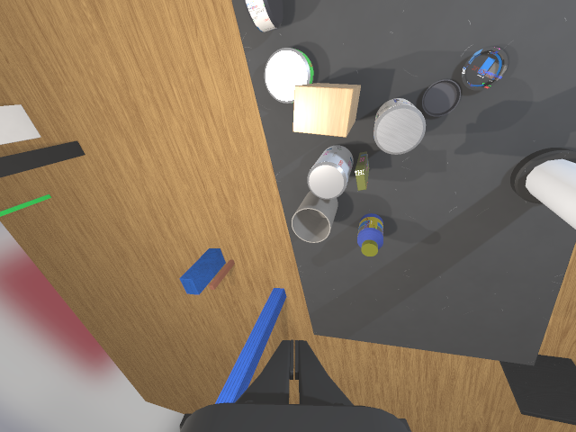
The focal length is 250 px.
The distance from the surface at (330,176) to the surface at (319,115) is 10.0cm.
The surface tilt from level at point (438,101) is 0°.
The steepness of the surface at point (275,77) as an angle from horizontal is 0°.
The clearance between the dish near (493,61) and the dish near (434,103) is 0.6cm.
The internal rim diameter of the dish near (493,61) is 4.8cm.
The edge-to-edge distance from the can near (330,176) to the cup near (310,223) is 3.3cm.
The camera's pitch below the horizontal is 56°.
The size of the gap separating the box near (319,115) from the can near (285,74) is 0.8cm.
